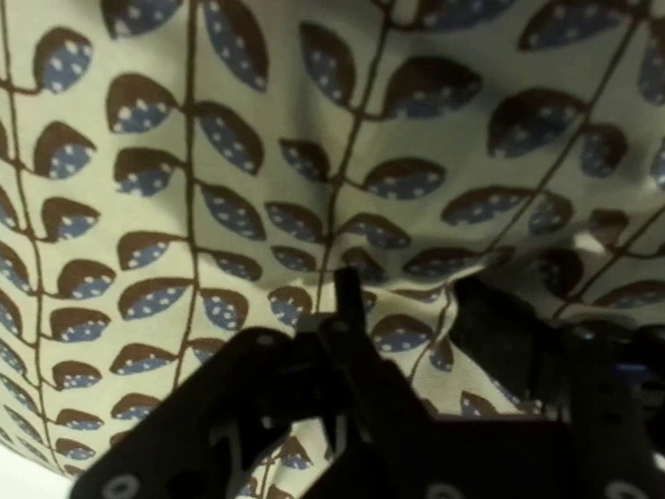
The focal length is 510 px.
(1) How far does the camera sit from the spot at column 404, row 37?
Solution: I'd estimate 10.6 cm.
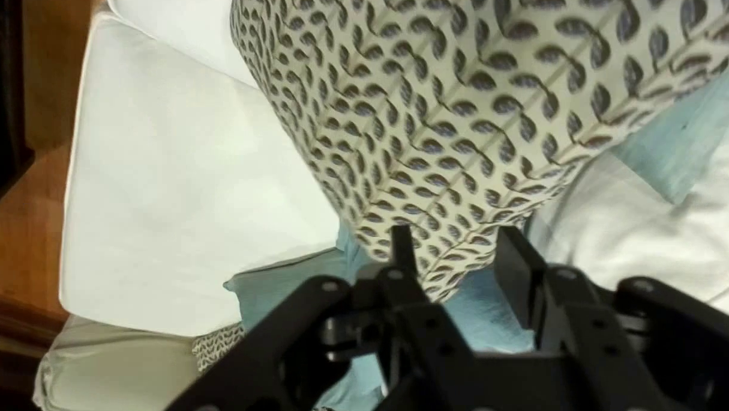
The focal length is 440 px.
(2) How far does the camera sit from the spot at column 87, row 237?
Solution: I'd estimate 96.1 cm.
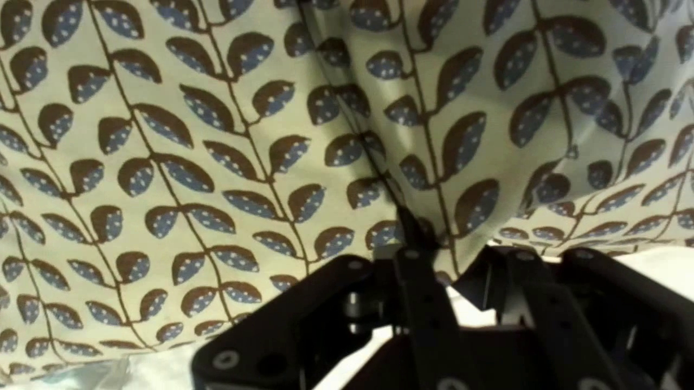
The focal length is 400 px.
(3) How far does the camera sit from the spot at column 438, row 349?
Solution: I'd estimate 7.8 cm.
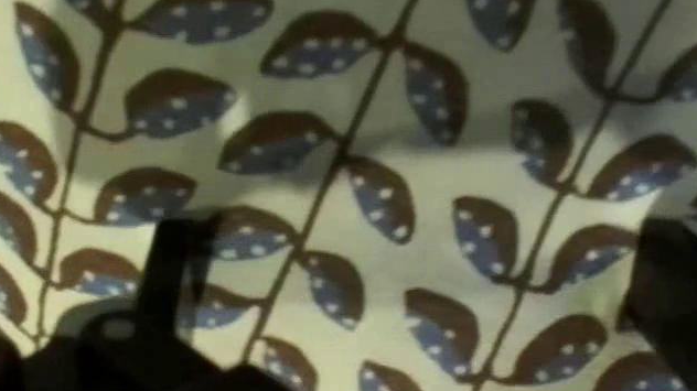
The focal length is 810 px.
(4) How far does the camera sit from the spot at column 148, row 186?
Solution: I'd estimate 15.5 cm.
